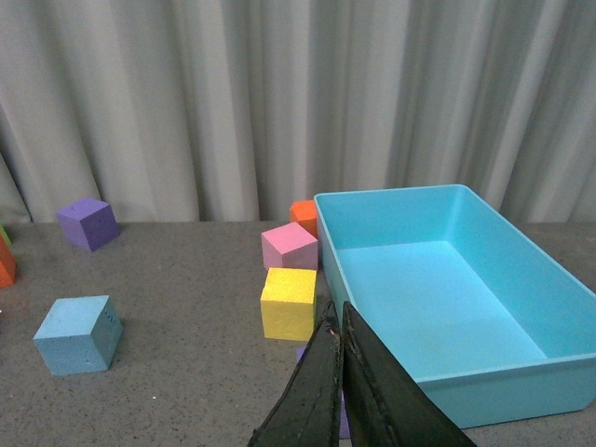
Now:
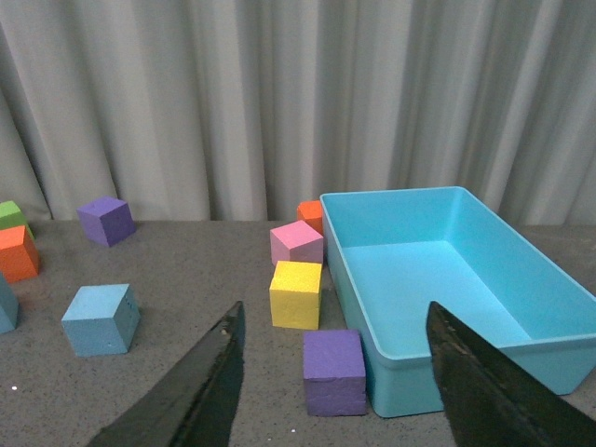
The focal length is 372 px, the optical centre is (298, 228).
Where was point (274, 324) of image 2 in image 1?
[266, 336]
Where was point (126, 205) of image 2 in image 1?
[108, 207]
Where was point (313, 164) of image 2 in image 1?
[306, 161]
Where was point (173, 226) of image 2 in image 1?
[160, 228]
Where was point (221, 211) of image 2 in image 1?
[210, 211]
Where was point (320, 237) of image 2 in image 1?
[314, 241]
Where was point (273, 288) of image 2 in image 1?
[264, 298]
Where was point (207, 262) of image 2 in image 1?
[195, 267]
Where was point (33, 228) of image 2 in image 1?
[11, 232]
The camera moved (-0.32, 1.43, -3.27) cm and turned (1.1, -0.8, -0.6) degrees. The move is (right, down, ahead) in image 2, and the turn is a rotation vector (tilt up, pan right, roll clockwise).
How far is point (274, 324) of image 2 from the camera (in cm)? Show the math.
Same point in image 1: (266, 336)
Lens distortion: small
Corrected for the turn = (266, 336) rotated by (-1.1, 0.8, 0.6) degrees = (270, 343)
Shift in y = 343 - 324 = 19 px
Pixels from centre = 343 - 228 = 115 px
Depth = (focal length * move down - pixels from centre * move ahead) / shift = (372 * 1.43 - 115 * (-3.27)) / 19 = (531.96 - (-376.05)) / 19 = 908.01 / 19 = 47.8 cm
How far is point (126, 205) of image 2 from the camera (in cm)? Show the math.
Same point in image 1: (108, 207)
Lens distortion: small
Corrected for the turn = (108, 207) rotated by (-1.1, 0.8, 0.6) degrees = (115, 212)
Shift in x = 115 - 126 = -11 px
Pixels from centre = 115 - 298 = -183 px
Depth = (focal length * move right - pixels from centre * move ahead) / shift = (372 * (-0.32) - (-183) * (-3.27)) / (-11) = (-119.04 - 598.41) / (-11) = -717.45 / (-11) = 65.2 cm
